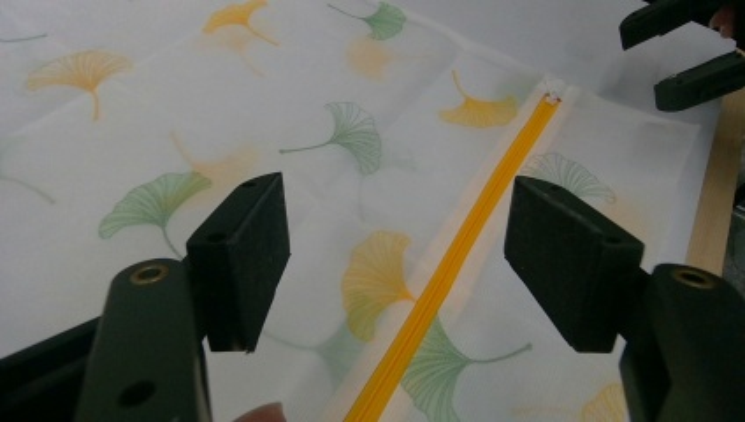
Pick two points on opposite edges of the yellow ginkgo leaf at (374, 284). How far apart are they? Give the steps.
Physical span ≈ 3.0 cm
Opposite edges: (341, 287), (404, 283)
Span in pixels = √((404 - 341)² + (287 - 283)²) = 63 px
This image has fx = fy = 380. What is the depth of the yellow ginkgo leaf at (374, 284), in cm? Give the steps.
Depth = focal length · physical span / span in pixels = 380 · 3.0 / 63 = 18.1 cm
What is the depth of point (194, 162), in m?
0.21
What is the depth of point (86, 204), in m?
0.19
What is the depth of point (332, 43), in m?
0.28
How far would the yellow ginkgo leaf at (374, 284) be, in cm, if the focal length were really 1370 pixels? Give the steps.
Depth = focal length · physical span / span in pixels = 1370 · 3.0 / 63 = 65.2 cm
